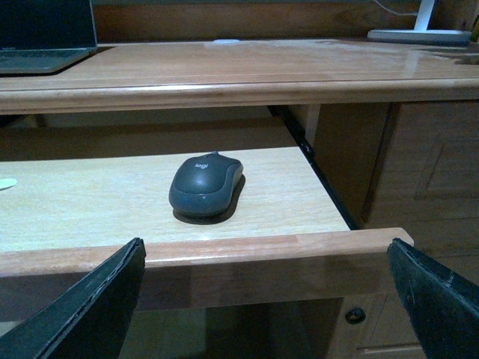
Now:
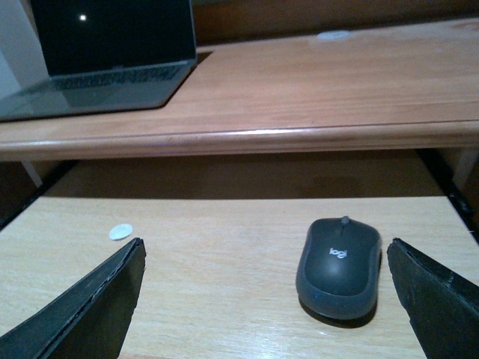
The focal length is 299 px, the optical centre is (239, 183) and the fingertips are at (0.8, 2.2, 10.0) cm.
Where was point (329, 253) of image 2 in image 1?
[194, 166]
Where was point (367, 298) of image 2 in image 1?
[224, 196]
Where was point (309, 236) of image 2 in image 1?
[182, 165]
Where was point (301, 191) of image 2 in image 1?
[187, 148]
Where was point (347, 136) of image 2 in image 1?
[217, 92]
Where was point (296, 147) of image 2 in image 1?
[177, 103]
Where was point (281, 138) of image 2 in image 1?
[163, 93]
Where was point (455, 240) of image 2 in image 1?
[299, 169]
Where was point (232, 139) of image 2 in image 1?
[119, 94]
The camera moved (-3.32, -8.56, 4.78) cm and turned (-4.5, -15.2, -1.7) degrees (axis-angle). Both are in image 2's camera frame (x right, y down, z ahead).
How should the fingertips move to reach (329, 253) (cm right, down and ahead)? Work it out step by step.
Same point in image 1: (194, 166)
Lens distortion: small
With the camera's turn undone = (194, 166) rotated by (4.5, 15.2, 1.7) degrees = (275, 142)
Shift in y = 142 - 253 = -111 px
Pixels from centre = 142 - 183 = -41 px
Depth = (focal length · move down - pixels from centre · move ahead) / shift = (299 · (-8.56) - (-41) · 4.78) / (-111) = (-2559.44 - (-195.98)) / (-111) = -2363.46 / (-111) = 21.3 cm
Right of the camera = (x - centre x) · depth / focal length = (329 - 239) · 21.3 / 299 = 6.4 cm
Down from the camera = (y - centre y) · depth / focal length = (253 - 183) · 21.3 / 299 = 5.0 cm
Offset = (right, down, depth) - fingertips = (6.4, 5.0, 21.3) - (0.8, 2.2, 10.0) = (5.6, 2.8, 11.3) cm
Between the fingers? no
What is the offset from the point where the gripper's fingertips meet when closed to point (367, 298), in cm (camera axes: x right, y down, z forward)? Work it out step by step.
Same point in image 1: (224, 196)
Lens distortion: small
With the camera's turn undone = (224, 196) rotated by (4.5, 15.2, 1.7) degrees = (304, 173)
Shift in y = 173 - 298 = -125 px
Pixels from centre = 173 - 183 = -10 px
Depth = (focal length · move down - pixels from centre · move ahead) / shift = (299 · (-8.56) - (-10) · 4.78) / (-125) = (-2559.44 - (-47.8)) / (-125) = -2511.64 / (-125) = 20.1 cm
Right of the camera ≈ 8.7 cm
Down from the camera ≈ 7.9 cm
Offset = (right, down, depth) - fingertips = (8.7, 7.9, 20.1) - (0.8, 2.2, 10.0) = (7.9, 5.7, 10.1) cm
Between the fingers? no
